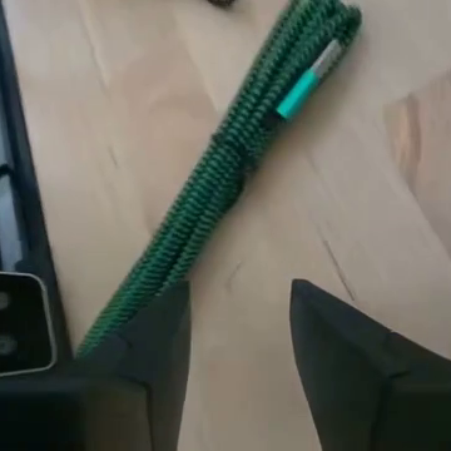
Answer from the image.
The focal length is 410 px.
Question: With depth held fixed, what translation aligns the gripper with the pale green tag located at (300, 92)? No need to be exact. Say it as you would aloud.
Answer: one inch right; two inches up

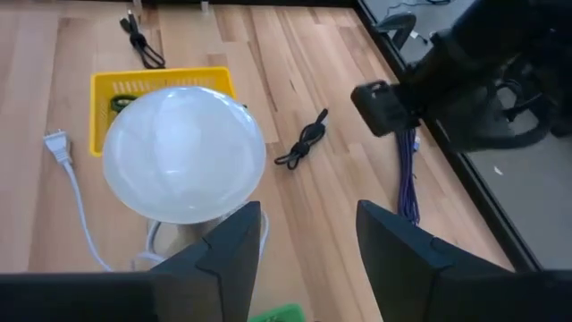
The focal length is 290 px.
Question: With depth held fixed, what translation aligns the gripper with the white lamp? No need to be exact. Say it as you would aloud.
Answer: three inches left; zero inches up

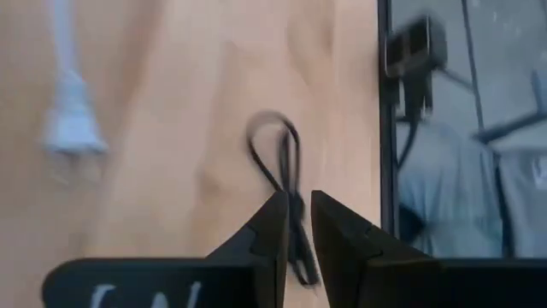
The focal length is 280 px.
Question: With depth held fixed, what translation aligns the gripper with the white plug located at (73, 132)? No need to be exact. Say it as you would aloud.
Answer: four inches left; one inch up

